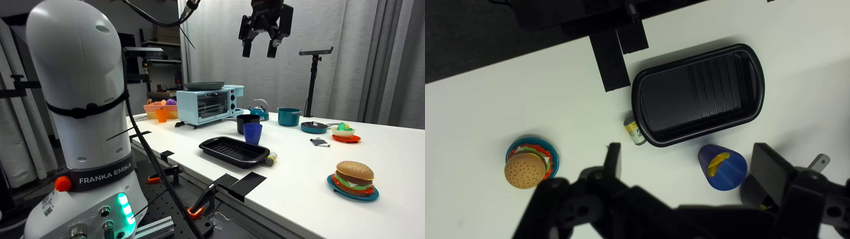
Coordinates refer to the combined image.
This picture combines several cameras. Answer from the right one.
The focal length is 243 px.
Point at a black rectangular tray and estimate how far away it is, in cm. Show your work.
Location: (670, 99)
Endpoints: (633, 114), (763, 77)
Size in pixels = √((763 - 633)² + (114 - 77)²) = 135 px
Real size ≈ 25.1 cm
Distance = focal length × real size / size in pixels = 243 × 25.1 / 135 = 45.2 cm
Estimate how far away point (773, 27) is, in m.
0.48
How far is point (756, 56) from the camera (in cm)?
44.6
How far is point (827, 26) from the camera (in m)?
0.49
